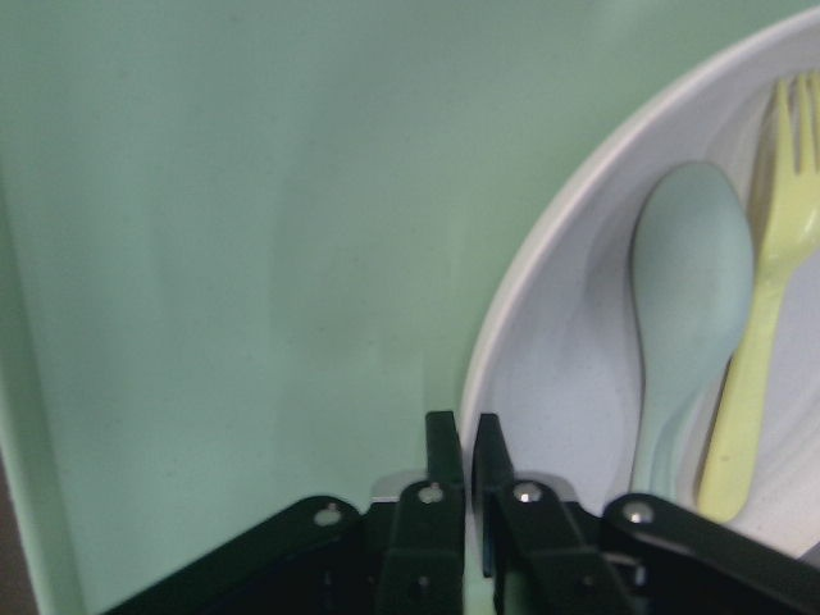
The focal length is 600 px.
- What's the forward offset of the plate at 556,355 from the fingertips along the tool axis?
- 22 mm
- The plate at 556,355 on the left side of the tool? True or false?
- false
